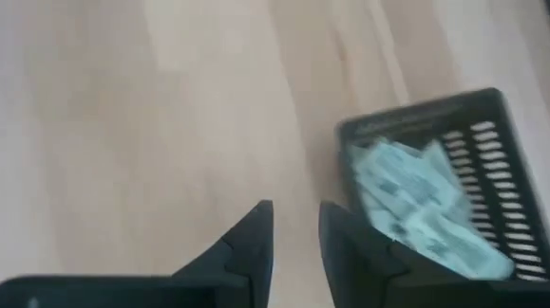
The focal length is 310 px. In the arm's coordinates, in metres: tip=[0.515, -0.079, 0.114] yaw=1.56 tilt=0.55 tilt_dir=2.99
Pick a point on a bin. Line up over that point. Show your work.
Bin: pixel (480, 180)
Where the gripper would land: (264, 225)
Error right in the image: about 0.150 m
Error up in the image: about 0.032 m
Image right, in the arm's axes = (cos(yaw), sin(yaw)) = (cos(1.56), sin(1.56)) = (0.011, 1.000)
Image up, in the arm's axes = (-sin(yaw), cos(yaw)) = (-1.000, 0.011)
Move = error right * image right + error up * image up = 0.150 * (0.011, 1.000) + 0.032 * (-1.000, 0.011) = (-0.030, 0.150) m
Goal = tip + move = (0.515, -0.079) + (-0.030, 0.150) = (0.485, 0.071) m
Length of the move = sqrt((-0.030)^2 + 0.150^2) = 0.153 m
Lined up to begin with (within 0.02 m)? 0.153 >= 0.02, so no
